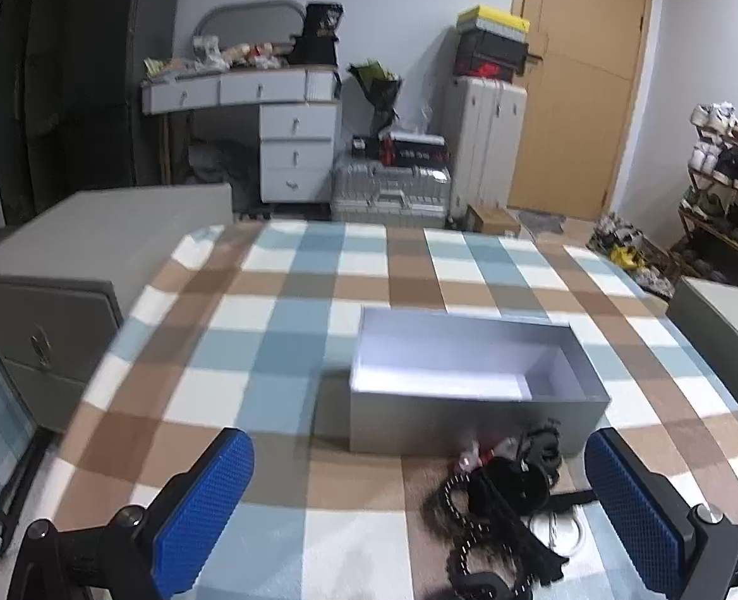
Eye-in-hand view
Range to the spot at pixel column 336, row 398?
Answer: 0.311 metres.
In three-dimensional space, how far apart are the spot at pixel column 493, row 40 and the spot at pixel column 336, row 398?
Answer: 1.761 metres.
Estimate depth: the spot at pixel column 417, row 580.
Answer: 0.182 metres.
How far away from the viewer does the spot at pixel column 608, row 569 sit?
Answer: 0.172 metres.
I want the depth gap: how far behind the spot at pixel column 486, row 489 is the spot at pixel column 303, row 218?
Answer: 1.639 metres.
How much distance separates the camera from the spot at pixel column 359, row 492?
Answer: 0.236 metres.
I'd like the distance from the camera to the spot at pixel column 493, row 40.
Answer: 1.408 metres.
